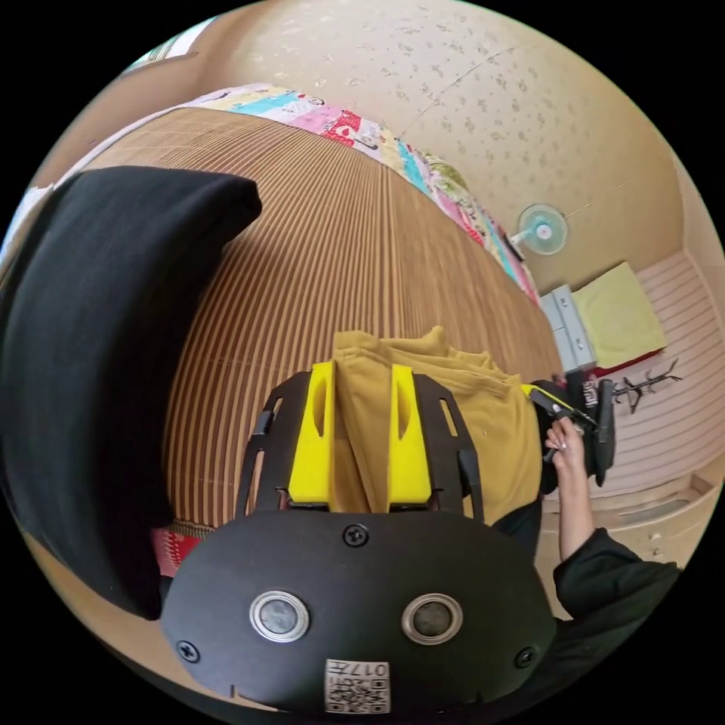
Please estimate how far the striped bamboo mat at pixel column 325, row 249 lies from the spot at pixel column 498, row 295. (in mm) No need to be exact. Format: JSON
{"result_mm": 899}
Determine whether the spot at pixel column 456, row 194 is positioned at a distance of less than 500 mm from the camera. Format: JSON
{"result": false}
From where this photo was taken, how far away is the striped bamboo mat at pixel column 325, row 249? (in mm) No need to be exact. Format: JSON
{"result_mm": 366}
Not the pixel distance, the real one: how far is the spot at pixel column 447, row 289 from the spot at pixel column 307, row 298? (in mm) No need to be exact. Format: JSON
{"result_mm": 452}
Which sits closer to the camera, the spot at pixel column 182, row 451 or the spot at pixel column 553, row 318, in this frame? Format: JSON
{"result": "spot at pixel column 182, row 451"}
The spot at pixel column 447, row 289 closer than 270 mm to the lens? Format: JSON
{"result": false}
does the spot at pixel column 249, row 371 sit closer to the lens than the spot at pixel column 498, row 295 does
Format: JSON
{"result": true}
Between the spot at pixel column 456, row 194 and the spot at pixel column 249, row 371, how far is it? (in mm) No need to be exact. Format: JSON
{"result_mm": 1773}
